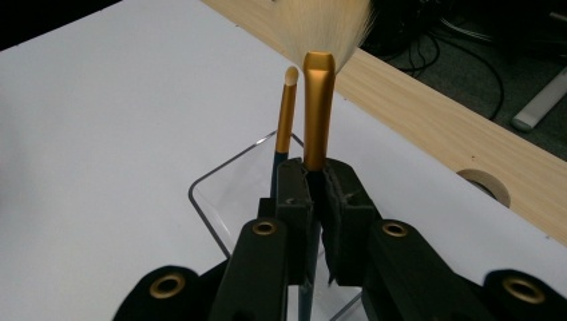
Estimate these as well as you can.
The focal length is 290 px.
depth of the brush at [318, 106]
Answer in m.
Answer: 0.089 meters.
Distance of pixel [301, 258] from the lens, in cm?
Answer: 7.7 centimeters.
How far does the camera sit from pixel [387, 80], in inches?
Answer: 13.7 inches.
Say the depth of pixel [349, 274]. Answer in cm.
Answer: 7.7 centimeters.
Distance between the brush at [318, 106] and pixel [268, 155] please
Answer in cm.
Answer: 7.6 centimeters.
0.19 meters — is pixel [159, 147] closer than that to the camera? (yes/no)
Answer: No.
